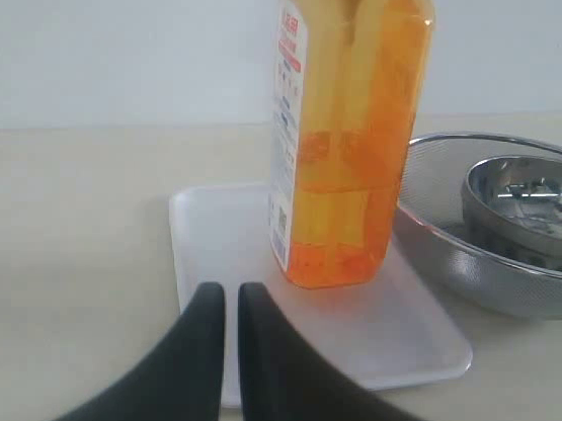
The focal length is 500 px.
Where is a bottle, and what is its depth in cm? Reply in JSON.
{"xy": [353, 38], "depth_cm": 27.6}
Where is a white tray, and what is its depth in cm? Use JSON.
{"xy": [385, 331], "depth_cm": 37.2}
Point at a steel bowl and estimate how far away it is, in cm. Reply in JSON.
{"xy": [513, 286], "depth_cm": 34.1}
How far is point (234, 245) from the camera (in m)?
0.456
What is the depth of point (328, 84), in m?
0.278
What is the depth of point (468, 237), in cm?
43.5
